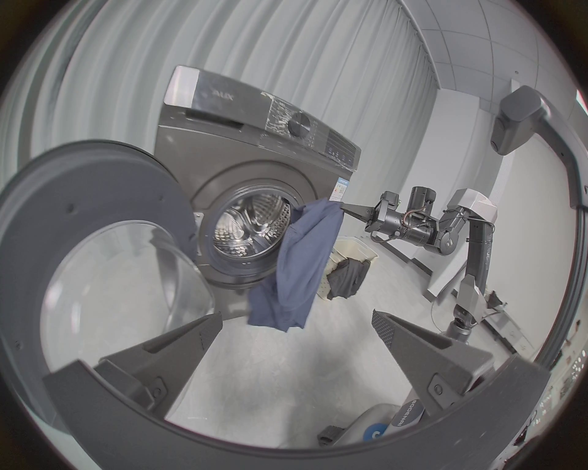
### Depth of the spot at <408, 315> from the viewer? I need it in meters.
Around 1.085 meters.

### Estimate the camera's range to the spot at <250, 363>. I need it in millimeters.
About 513 millimeters from the camera.

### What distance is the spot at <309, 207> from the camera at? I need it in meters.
Maybe 0.334 meters.

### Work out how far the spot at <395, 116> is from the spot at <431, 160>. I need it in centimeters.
Somewhere around 109.2 centimeters.

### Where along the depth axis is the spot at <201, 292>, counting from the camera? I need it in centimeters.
Somewhere near 25.9 centimeters.

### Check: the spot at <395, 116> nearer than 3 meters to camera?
yes

